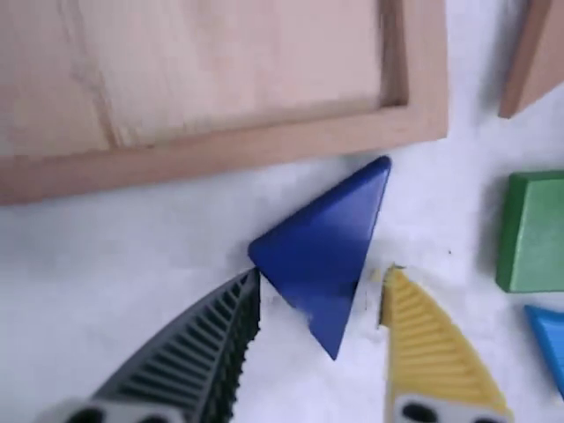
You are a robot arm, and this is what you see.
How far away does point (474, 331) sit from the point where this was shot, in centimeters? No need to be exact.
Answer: 14 centimeters
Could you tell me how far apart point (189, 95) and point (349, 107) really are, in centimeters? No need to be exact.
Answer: 5 centimeters
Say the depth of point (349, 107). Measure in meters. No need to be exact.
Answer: 0.11 meters
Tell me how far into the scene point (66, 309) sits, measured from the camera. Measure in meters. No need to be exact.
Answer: 0.14 meters
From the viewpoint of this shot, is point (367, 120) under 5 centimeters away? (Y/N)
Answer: N
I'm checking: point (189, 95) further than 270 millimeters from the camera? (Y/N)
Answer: N
